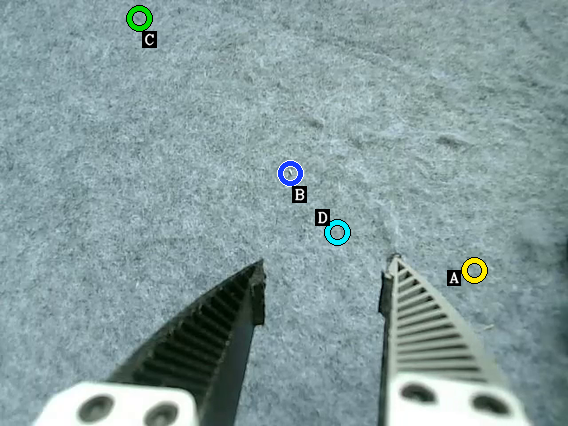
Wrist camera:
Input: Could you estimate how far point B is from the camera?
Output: It's about 18.1 cm away.
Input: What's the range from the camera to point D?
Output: Close to 16.8 cm.
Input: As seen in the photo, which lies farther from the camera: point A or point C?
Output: Probably point C.
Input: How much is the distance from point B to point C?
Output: Looks like 13.7 cm.
